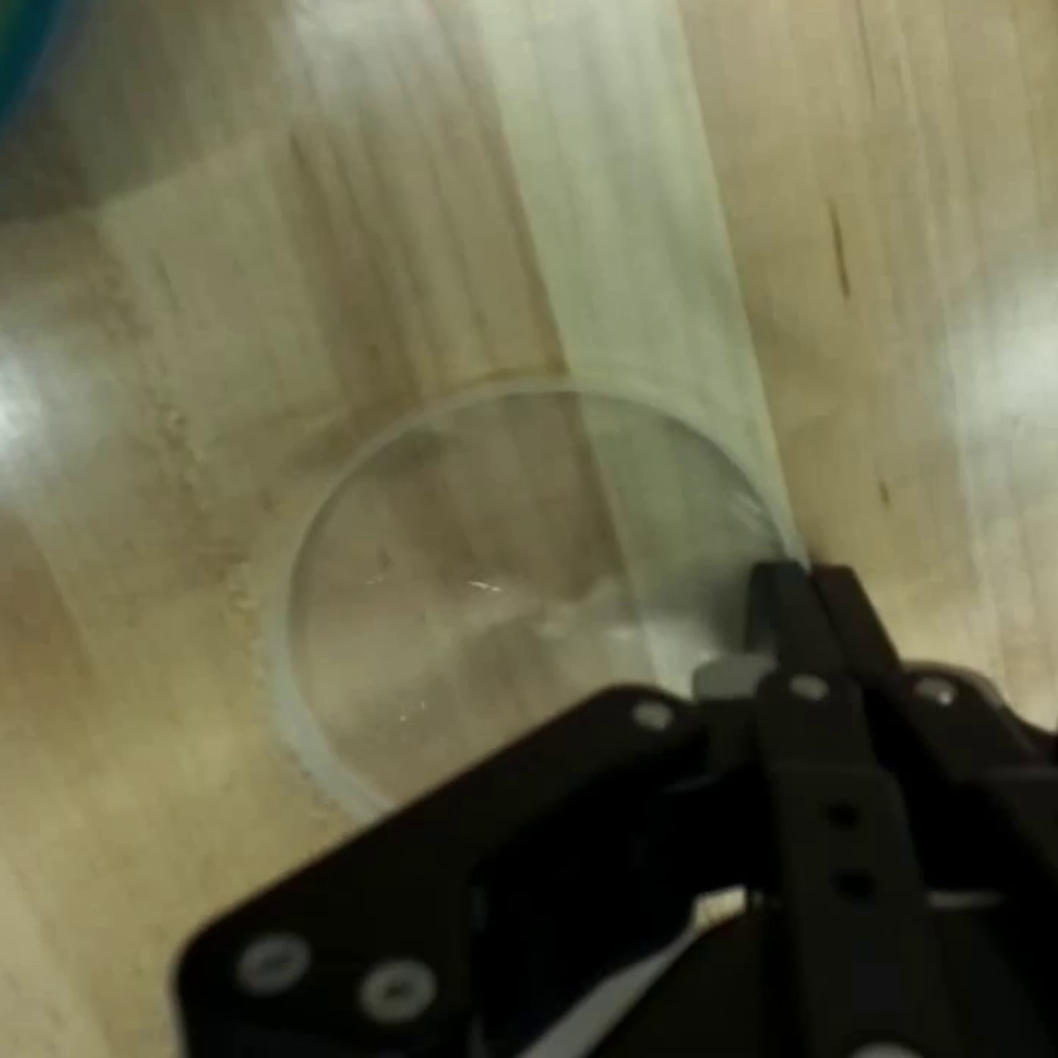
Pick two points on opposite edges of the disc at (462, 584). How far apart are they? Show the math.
Real span ≈ 7.8 cm
Edges: (276, 666), (735, 465)
Span in the image = √((735 - 276)² + (666 - 465)²) = 501 px
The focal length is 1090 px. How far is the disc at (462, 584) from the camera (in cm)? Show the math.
Depth = focal length · real span / span in the image = 1090 · 7.8 / 501 = 17.0 cm
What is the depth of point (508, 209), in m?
0.152
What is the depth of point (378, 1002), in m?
0.084
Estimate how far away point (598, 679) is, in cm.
17.6
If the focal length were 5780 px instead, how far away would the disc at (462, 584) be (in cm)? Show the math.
Depth = focal length · real span / span in the image = 5780 · 7.8 / 501 = 90.0 cm
